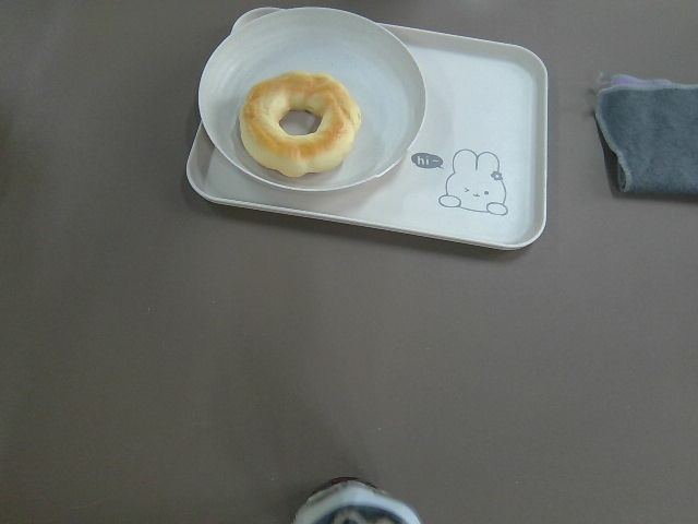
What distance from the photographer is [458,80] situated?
1.616ft

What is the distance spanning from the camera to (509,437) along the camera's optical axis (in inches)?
14.51

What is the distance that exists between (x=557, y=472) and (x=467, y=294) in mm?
143

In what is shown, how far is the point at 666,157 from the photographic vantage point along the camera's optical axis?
45.9 centimetres

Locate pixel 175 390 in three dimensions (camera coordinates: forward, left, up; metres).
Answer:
(0.369, 0.127, -0.091)

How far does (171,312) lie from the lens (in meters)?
0.391

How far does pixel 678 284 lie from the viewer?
423 millimetres

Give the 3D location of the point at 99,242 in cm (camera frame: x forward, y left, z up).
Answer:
(41.0, 20.2, 1.8)

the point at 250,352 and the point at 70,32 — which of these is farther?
the point at 70,32

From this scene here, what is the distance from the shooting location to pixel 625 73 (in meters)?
0.509

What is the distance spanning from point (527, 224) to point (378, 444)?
8.70 inches

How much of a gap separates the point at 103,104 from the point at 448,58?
331mm

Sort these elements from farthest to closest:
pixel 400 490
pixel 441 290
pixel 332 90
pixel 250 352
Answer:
pixel 332 90
pixel 441 290
pixel 250 352
pixel 400 490

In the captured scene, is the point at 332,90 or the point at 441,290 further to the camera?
the point at 332,90

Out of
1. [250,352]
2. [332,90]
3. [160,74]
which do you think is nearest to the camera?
[250,352]

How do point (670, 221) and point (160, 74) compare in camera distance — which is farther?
point (160, 74)

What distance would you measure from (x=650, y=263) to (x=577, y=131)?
14.0cm

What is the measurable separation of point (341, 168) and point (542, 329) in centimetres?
21.2

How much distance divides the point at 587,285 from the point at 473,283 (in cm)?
9.5

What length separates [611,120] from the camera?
476 millimetres

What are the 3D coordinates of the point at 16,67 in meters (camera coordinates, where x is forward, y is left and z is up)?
(0.474, 0.312, 0.186)

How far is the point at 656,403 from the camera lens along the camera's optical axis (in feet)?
1.258

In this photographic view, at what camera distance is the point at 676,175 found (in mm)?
451
